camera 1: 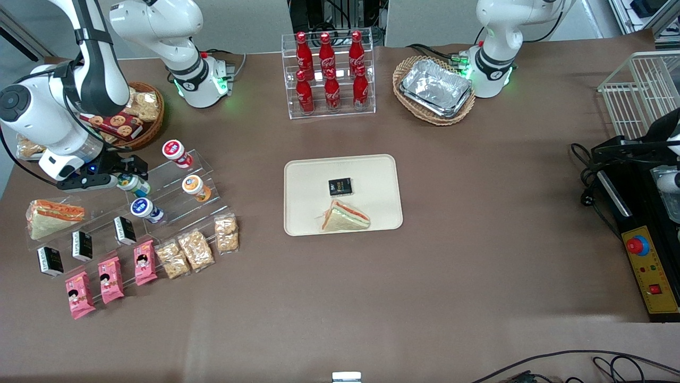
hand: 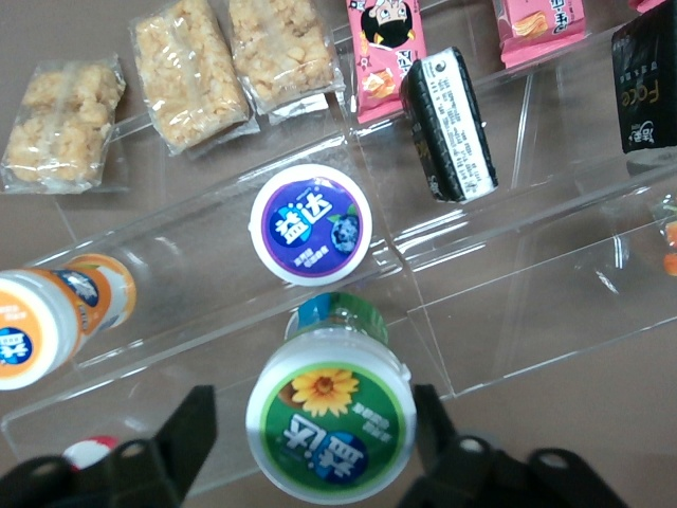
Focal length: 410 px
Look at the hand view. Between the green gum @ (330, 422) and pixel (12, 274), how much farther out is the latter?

63 millimeters

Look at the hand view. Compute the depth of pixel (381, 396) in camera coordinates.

125 millimeters

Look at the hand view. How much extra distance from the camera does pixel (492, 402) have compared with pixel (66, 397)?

153 millimeters

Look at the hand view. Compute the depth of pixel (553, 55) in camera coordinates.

257 millimeters

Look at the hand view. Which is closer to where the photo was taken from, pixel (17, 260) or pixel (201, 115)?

Pixel (201, 115)

